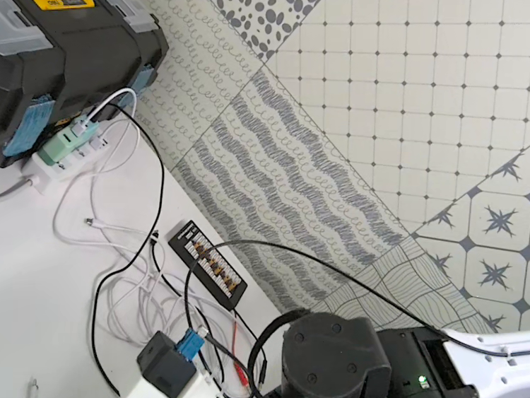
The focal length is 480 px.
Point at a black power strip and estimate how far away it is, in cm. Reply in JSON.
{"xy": [189, 243], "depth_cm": 77.5}
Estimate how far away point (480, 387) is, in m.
0.39
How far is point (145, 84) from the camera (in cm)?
80.5
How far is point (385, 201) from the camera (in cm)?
78.1
